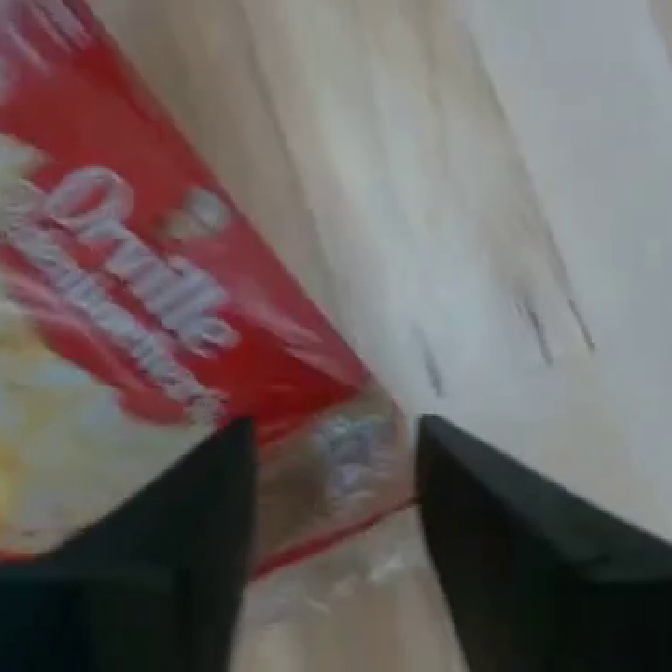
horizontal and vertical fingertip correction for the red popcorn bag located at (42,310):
Left by 6.7 cm, up by 1.2 cm.
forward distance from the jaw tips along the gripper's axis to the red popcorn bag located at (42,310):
4.0 cm.
